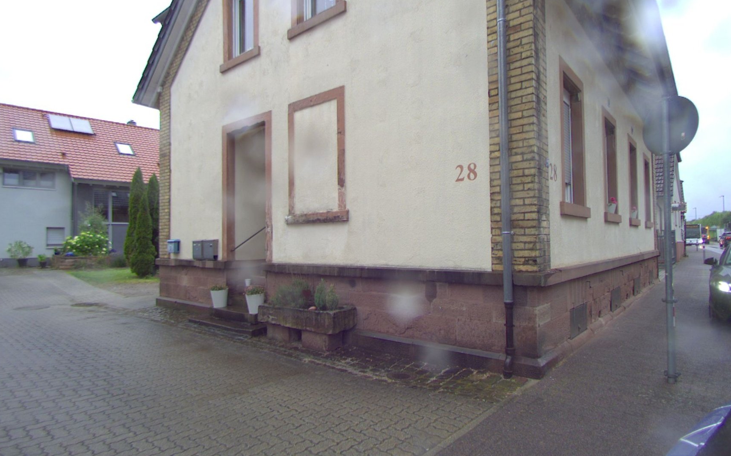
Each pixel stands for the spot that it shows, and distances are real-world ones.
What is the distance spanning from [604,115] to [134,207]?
1667 cm

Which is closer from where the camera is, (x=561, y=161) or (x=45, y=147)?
(x=561, y=161)

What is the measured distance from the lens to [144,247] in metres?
16.9

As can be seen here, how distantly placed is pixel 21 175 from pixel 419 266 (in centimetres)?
2713

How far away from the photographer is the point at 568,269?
5.36 m

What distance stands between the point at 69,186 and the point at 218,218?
21788mm

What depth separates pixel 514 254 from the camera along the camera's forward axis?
488 centimetres

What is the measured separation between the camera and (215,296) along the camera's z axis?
326 inches

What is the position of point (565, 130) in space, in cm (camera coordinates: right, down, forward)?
(272, -127, 586)

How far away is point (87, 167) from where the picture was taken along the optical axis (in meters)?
24.9

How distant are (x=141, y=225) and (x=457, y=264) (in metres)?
15.4

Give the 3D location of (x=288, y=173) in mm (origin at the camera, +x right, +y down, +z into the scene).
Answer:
(-1378, -939, 7504)

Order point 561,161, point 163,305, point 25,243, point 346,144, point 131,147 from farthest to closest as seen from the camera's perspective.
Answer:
point 131,147 > point 25,243 > point 163,305 > point 346,144 > point 561,161

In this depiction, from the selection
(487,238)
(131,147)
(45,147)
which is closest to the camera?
(487,238)

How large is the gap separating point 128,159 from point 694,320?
29.9m

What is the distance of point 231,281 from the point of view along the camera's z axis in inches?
342

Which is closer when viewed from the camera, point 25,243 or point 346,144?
point 346,144

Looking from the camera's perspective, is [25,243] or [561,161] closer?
[561,161]

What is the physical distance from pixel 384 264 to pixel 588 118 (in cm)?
397

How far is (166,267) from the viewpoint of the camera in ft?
33.9

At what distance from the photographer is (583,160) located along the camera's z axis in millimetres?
6616

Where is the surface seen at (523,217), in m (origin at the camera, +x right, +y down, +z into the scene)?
(1.77, -0.11, 4.82)

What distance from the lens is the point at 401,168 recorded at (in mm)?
5960
